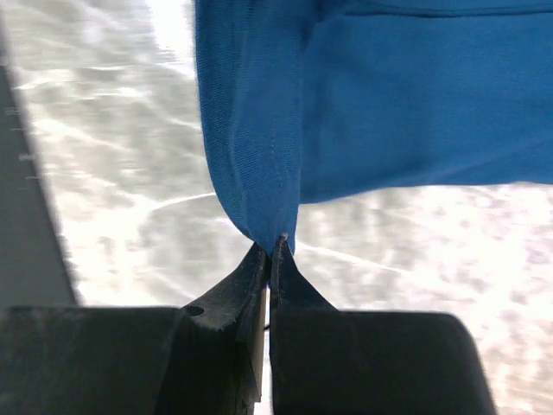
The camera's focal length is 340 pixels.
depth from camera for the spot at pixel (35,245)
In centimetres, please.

22.1 centimetres.

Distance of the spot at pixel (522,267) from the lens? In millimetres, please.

Looks like 251 millimetres.

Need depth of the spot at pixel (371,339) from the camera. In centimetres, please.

Roughly 3.2 centimetres.

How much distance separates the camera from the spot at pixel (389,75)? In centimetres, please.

19.3 centimetres or so.

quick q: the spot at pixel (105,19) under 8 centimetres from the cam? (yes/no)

No.

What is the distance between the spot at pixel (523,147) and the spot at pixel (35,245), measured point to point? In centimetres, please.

Somewhere around 31.8 centimetres.

